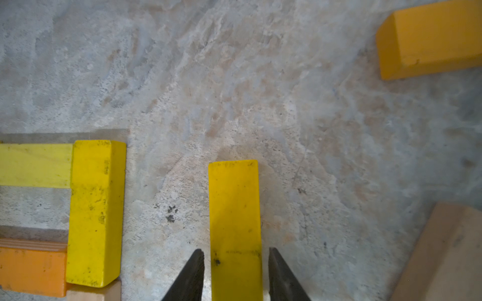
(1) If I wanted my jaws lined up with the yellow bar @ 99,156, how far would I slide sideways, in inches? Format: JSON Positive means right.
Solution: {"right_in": -4}
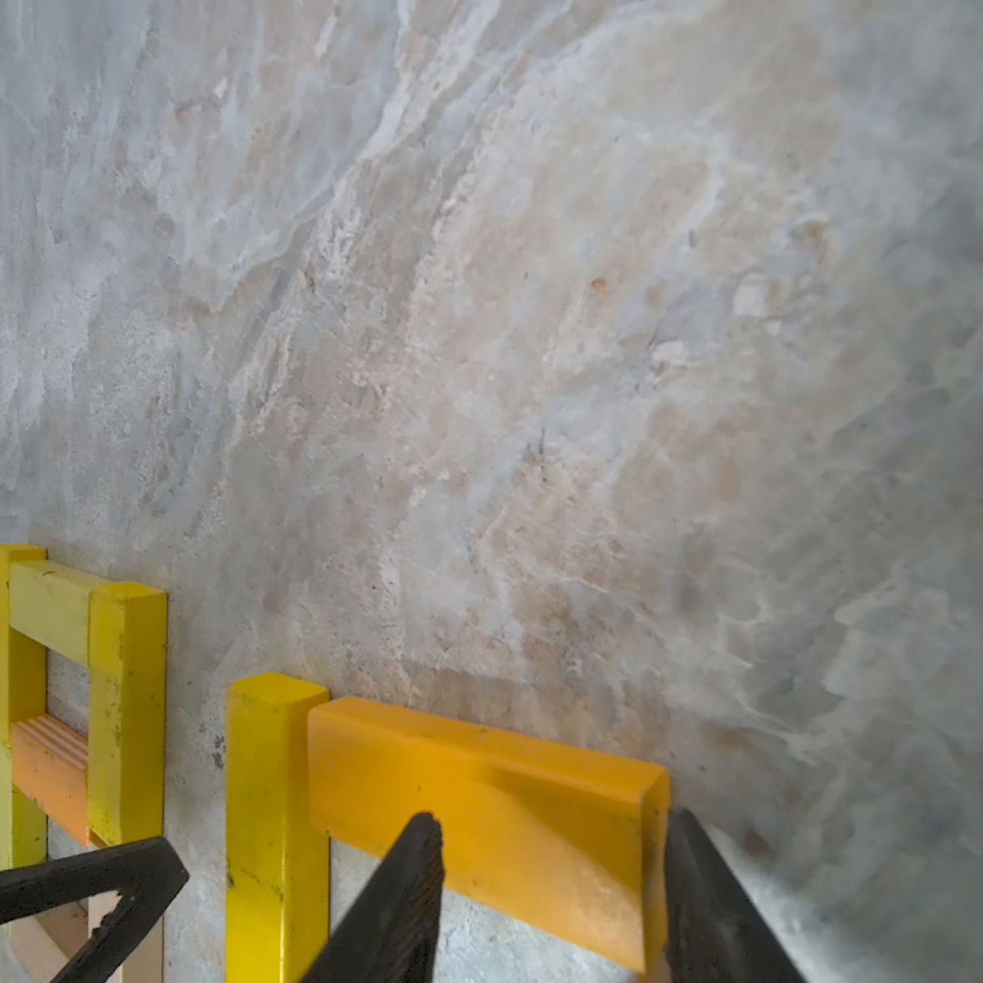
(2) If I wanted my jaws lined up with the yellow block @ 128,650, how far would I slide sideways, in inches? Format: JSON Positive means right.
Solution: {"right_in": -6}
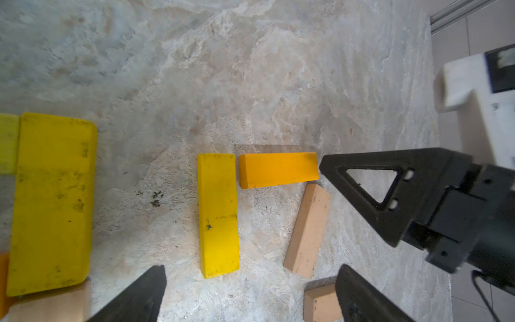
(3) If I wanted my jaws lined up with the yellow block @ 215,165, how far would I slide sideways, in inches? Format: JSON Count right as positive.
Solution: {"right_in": -1}
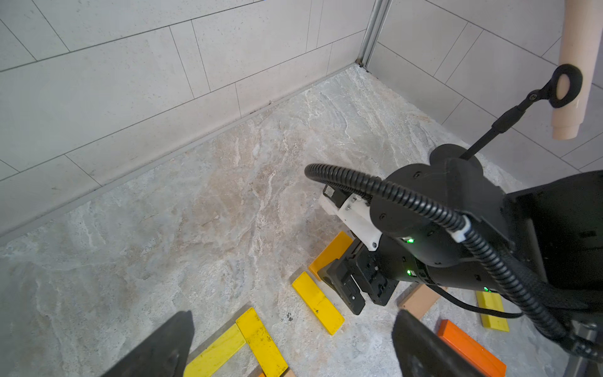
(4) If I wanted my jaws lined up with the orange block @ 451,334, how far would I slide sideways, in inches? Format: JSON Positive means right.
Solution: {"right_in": 10}
